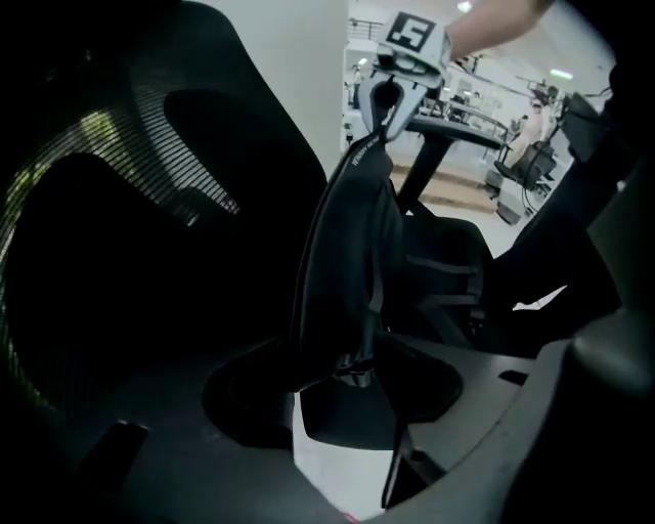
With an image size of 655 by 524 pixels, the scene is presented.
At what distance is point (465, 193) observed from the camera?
5.524ft

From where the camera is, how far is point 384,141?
0.601ft

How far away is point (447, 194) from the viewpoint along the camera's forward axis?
5.519 feet

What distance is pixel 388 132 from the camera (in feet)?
0.567

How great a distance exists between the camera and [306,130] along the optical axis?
0.348 metres

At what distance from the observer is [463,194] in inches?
66.17

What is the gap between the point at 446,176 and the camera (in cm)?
176.1
